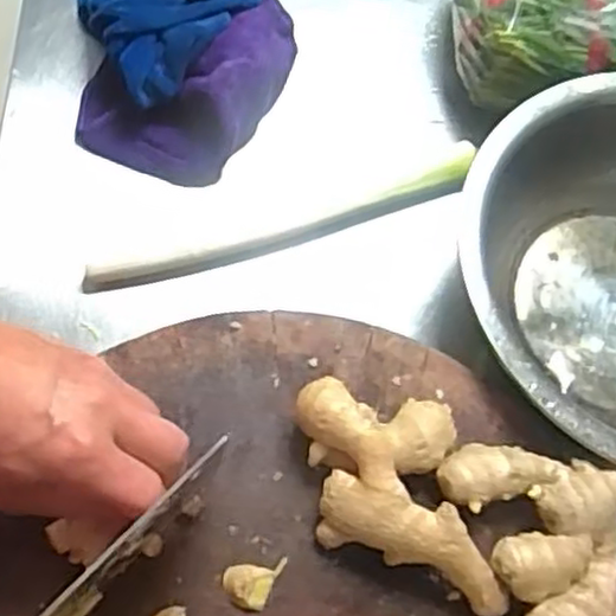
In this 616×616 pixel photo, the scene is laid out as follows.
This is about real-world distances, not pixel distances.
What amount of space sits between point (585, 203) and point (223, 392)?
0.336 m

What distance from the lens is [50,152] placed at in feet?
2.279

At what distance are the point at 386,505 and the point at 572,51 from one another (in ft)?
1.199

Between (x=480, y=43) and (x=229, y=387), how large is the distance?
32.8 cm

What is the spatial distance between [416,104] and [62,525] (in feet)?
1.466

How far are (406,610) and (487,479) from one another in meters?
0.086

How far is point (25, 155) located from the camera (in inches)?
27.23

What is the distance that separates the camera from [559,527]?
0.483m

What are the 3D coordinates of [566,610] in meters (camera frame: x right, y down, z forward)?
(0.135, 0.157, 0.462)

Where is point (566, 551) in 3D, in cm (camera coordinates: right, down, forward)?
(14.0, 13.0, 47.5)

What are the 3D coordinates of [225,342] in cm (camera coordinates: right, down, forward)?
(-5.4, 2.0, 52.8)

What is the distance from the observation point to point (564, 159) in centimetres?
63.1

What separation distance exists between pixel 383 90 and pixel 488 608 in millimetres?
428

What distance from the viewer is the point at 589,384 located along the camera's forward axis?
0.617 metres

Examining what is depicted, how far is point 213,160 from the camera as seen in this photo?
2.074ft

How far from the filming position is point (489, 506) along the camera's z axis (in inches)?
19.79

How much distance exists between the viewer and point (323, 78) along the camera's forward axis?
0.723 meters

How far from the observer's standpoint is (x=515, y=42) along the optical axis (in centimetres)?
60.3
